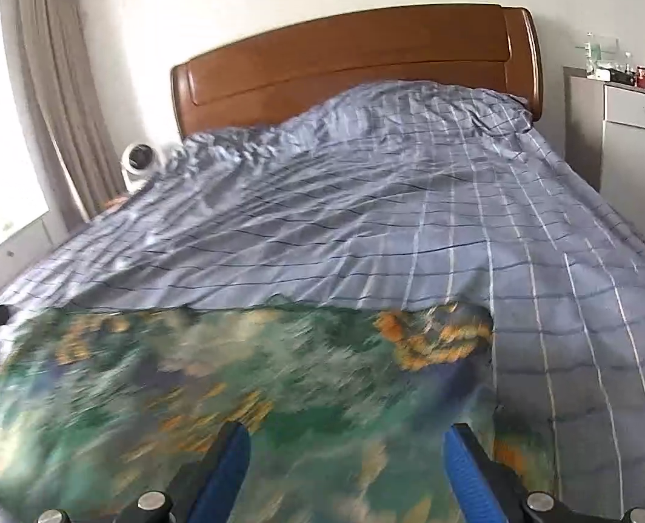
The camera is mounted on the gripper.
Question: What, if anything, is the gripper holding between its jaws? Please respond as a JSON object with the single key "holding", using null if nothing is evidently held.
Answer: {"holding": null}

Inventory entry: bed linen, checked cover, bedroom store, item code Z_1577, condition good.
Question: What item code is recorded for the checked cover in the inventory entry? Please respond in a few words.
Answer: Z_1577

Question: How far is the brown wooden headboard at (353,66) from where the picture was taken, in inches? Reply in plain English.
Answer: Close to 62.7 inches.

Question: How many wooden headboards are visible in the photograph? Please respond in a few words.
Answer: One headboard

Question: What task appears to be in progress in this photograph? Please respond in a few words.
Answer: Handling or arranging fabric on a bed

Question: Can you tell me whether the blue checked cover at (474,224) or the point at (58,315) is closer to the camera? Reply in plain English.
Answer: The point at (58,315) is closer.

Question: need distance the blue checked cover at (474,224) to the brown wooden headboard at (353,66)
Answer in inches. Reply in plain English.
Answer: 53.0 inches

